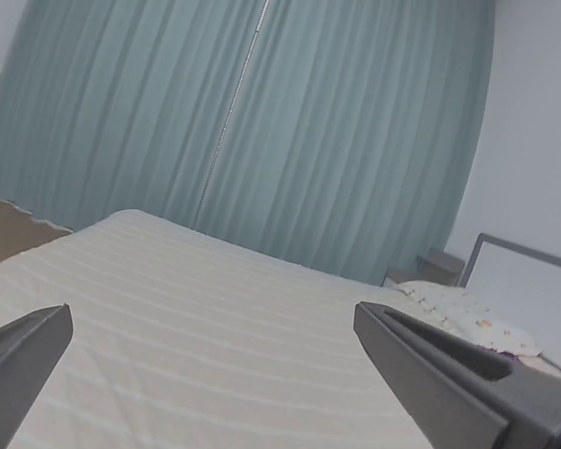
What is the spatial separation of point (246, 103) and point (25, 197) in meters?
1.57

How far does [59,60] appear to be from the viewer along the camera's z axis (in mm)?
1444

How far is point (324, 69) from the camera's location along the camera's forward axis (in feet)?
5.73

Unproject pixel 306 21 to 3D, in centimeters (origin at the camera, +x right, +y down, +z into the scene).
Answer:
(20.7, -122.6, 166.4)

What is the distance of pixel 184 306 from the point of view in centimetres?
78.9

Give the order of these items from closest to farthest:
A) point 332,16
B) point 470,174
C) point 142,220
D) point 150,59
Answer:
point 142,220 → point 150,59 → point 332,16 → point 470,174

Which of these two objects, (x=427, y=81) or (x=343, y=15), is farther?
(x=427, y=81)

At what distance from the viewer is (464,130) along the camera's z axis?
1.99 metres

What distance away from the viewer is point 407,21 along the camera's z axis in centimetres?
176.8

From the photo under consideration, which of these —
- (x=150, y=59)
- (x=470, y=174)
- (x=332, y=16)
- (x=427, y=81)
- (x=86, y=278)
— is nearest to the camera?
(x=86, y=278)

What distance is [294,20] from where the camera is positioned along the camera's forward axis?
1.65 m

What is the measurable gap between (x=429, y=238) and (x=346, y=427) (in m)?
1.84

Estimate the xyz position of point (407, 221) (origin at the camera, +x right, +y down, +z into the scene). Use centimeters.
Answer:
(85.0, 0.1, 208.0)

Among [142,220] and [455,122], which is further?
[455,122]

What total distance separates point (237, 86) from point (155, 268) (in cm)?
122.2

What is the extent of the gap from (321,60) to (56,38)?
5.714 ft

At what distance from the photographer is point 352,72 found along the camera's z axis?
1778 mm

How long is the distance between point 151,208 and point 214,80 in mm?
863

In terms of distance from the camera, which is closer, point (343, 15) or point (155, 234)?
point (155, 234)

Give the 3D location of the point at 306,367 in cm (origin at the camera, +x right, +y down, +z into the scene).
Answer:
(7.0, 34.4, 74.0)

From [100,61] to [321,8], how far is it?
1.44 metres

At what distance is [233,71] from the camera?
165.4 centimetres

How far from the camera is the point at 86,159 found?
1.61 m
